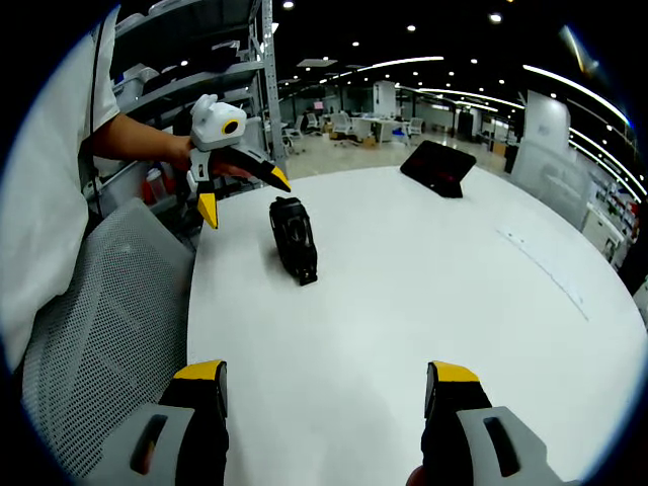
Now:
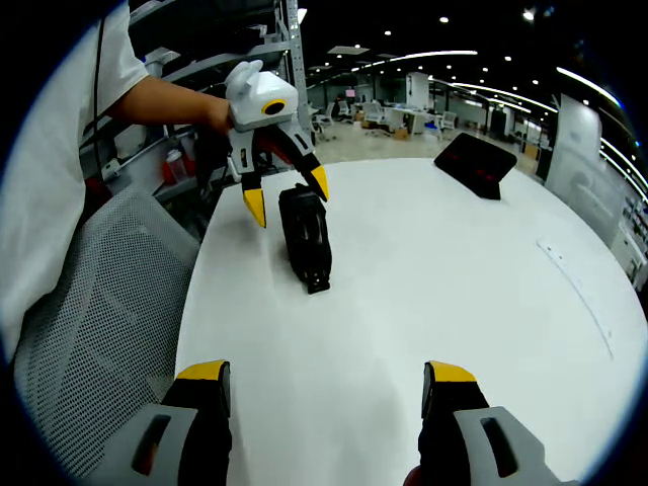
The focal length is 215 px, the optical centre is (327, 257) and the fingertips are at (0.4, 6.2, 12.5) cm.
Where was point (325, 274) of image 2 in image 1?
[313, 268]
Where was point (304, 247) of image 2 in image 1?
[294, 246]
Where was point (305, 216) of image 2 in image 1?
[294, 221]
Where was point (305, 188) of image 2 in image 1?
[289, 199]
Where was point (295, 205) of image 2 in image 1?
[284, 213]
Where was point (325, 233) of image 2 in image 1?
[310, 235]
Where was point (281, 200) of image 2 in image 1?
[272, 210]
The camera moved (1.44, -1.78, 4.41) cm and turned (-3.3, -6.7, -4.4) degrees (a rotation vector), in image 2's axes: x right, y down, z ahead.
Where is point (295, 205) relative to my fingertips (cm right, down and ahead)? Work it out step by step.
Same point in image 1: (284, 213)
Lens distortion: small
Without the rotation = (284, 213) rotated by (3.3, 6.7, 4.4) degrees = (313, 198)
Parallax in x = 313 - 295 = 18 px
Pixels from centre = 313 - 327 = -14 px
Depth = (focal length · move right - pixels from centre · move ahead) / parallax = (215 · 1.44 - (-14) · 4.41) / 18 = (309.6 - (-61.74)) / 18 = 371.34 / 18 = 20.6 cm
Right of the camera ≈ -3.2 cm
Down from the camera ≈ -5.2 cm
From the fingertips = (right, down, depth) - fingertips = (-3.2, -5.2, 20.6) - (0.4, 6.2, 12.5) = (-3.6, -11.4, 8.1) cm
Would closing now pinch that exact spot? no
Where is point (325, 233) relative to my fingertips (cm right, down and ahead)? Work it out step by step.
Same point in image 1: (310, 235)
Lens distortion: small
Without the rotation = (310, 235) rotated by (3.3, 6.7, 4.4) degrees = (337, 222)
Parallax in x = 337 - 325 = 12 px
Pixels from centre = 337 - 327 = 10 px
Depth = (focal length · move right - pixels from centre · move ahead) / parallax = (215 · 1.44 - 10 · 4.41) / 12 = (309.6 - 44.1) / 12 = 265.5 / 12 = 22.1 cm
Right of the camera = (x - centre x) · depth / focal length = (325 - 327) · 22.1 / 215 = -0.2 cm
Down from the camera = (y - centre y) · depth / focal length = (233 - 257) · 22.1 / 215 = -2.5 cm
From the fingertips = (right, down, depth) - fingertips = (-0.2, -2.5, 22.1) - (0.4, 6.2, 12.5) = (-0.6, -8.7, 9.6) cm
Would closing now pinch that exact spot? no
